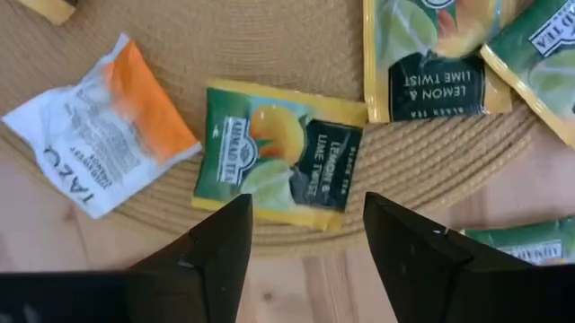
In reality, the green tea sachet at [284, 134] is 0.07 m wide.
